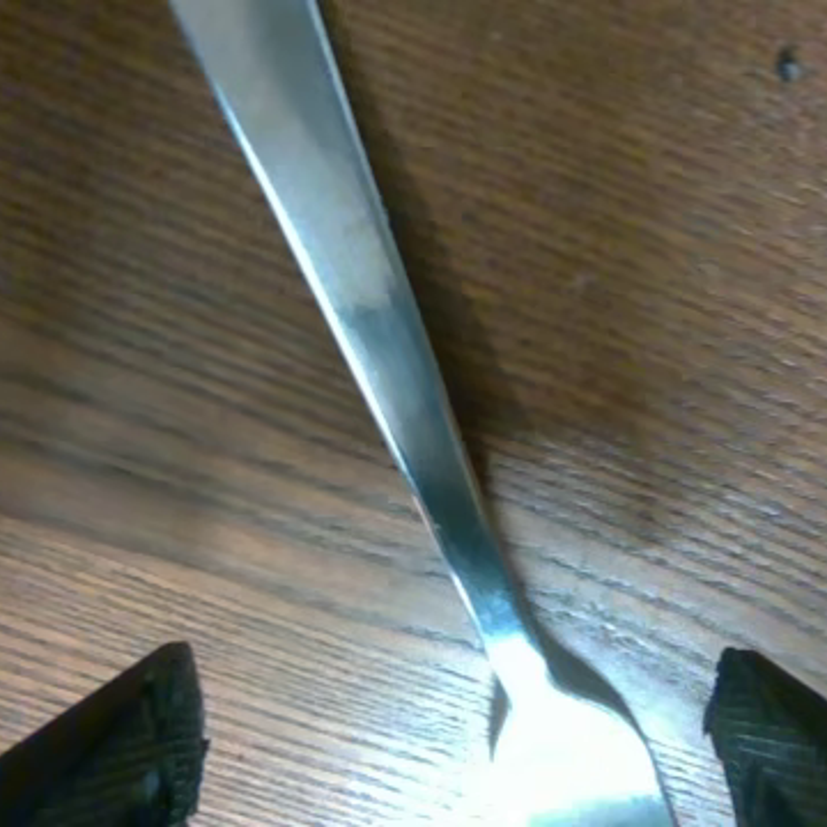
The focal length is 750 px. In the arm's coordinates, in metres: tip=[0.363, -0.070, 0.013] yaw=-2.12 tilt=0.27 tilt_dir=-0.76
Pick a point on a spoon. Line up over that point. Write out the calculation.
Spoon: pixel (570, 756)
Where the gripper would land: (446, 611)
Error right in the picture ≈ 0.021 m
Error up in the picture ≈ -0.026 m
Picture right, in the arm's axes = (cos(yaw), sin(yaw)) = (cos(-2.12), sin(-2.12)) = (-0.522, -0.853)
Picture up, in the arm's axes = (-sin(yaw), cos(yaw)) = (0.853, -0.522)
Move = error right × picture right + error up × picture up = 0.021 × (-0.522, -0.853) + (-0.026) × (0.853, -0.522) = (-0.033, -0.004) m
Target = tip + move = (0.363, -0.070) + (-0.033, -0.004) = (0.330, -0.074) m
Length of the move = √((-0.033)² + (-0.004)²) = 0.033 m
Lined up before the move (within 0.02 m)? 0.033 ≥ 0.02, so no
